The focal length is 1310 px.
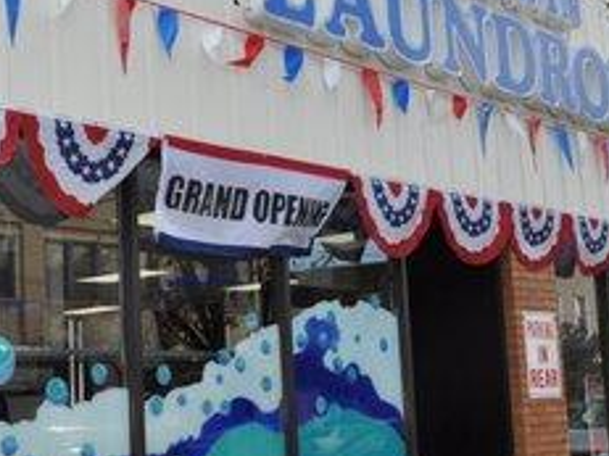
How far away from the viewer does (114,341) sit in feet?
22.8

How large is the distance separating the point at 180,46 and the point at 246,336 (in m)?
1.76

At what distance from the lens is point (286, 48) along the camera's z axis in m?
8.16

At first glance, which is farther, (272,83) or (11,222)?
(272,83)

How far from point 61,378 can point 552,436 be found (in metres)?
4.71

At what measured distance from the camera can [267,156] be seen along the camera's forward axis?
7791 millimetres

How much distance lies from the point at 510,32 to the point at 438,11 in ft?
3.33

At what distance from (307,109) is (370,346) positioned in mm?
1647

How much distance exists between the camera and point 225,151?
742cm

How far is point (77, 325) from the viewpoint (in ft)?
22.2

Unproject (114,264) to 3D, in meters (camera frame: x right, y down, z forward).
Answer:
(-1.03, 0.20, 7.07)

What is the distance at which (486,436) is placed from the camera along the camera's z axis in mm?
9944

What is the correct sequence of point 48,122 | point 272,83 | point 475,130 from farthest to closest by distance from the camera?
point 475,130 > point 272,83 > point 48,122

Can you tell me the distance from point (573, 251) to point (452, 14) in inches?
86.3

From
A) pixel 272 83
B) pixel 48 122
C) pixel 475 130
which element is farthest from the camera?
pixel 475 130

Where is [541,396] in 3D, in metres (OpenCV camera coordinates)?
(1.79, 1.27, 10.00)

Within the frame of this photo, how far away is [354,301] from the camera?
28.6 ft

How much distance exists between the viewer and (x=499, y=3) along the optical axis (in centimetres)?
1026

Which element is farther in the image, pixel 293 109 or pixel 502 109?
pixel 502 109

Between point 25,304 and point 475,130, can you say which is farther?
point 475,130

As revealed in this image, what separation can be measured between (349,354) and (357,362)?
0.29ft

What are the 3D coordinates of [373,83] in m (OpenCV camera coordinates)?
(0.46, -0.97, 8.78)

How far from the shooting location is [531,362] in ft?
32.7
